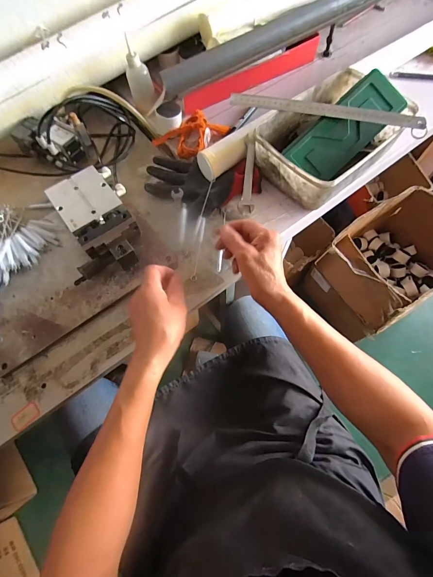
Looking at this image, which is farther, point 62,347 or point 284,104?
point 284,104

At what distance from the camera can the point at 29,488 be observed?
3.044 feet

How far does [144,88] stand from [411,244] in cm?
110.8

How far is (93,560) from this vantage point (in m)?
0.292

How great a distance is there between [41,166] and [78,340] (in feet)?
1.271

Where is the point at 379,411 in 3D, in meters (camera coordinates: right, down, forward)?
(0.195, 0.148, 0.343)

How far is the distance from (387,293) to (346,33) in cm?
71.1

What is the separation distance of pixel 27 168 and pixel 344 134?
621 millimetres

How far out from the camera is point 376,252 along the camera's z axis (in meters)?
1.165

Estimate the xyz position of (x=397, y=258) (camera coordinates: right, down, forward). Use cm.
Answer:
(71.4, -11.8, 112.8)

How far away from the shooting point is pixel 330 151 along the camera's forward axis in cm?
49.6

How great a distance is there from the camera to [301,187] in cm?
47.4

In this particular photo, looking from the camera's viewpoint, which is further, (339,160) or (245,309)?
(245,309)

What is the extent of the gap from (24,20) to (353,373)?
84.8cm

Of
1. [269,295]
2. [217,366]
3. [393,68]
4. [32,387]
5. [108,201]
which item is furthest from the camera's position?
[393,68]

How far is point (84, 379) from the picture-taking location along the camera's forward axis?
0.425 m

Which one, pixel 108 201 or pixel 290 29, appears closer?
pixel 108 201

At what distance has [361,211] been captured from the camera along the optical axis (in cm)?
108.7

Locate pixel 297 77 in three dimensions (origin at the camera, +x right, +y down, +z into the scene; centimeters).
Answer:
(19.7, -51.6, 69.9)

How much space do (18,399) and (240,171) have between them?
509mm

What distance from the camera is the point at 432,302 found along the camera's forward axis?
1191mm

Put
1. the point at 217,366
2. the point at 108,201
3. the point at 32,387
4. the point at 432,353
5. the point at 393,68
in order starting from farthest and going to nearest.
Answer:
1. the point at 432,353
2. the point at 393,68
3. the point at 217,366
4. the point at 108,201
5. the point at 32,387

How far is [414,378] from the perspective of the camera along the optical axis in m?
1.092
